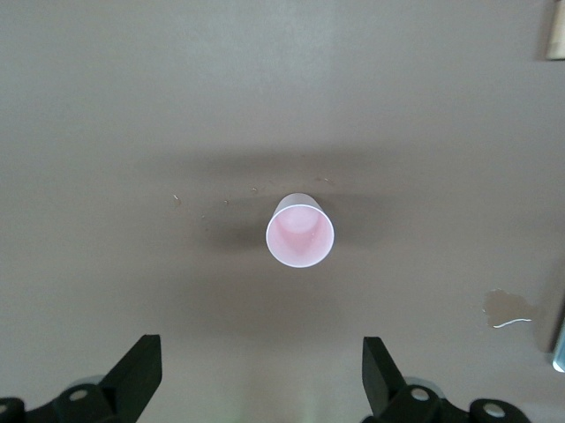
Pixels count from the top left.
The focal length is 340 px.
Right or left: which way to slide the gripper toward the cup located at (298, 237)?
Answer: right
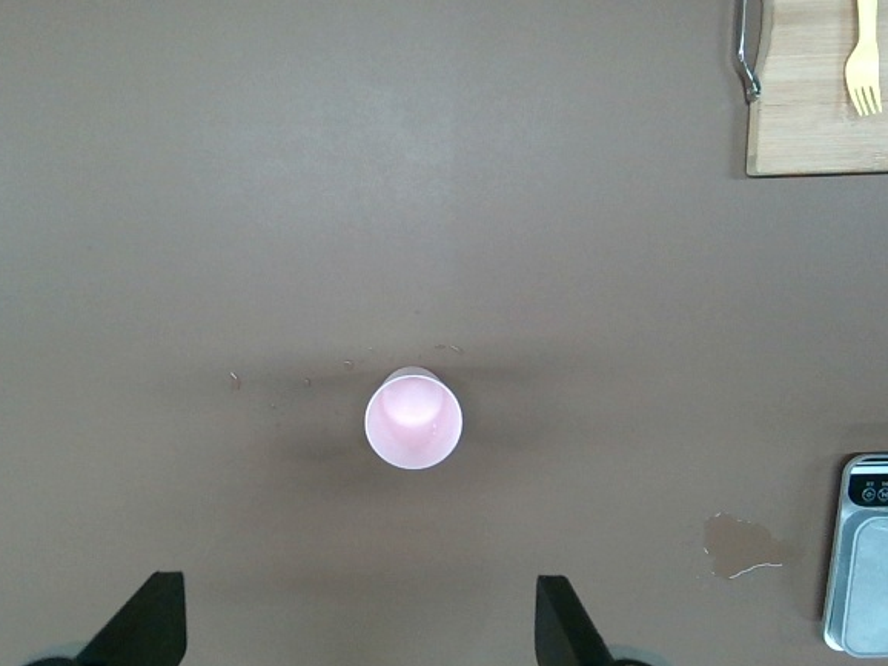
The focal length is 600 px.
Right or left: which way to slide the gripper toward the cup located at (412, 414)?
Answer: right
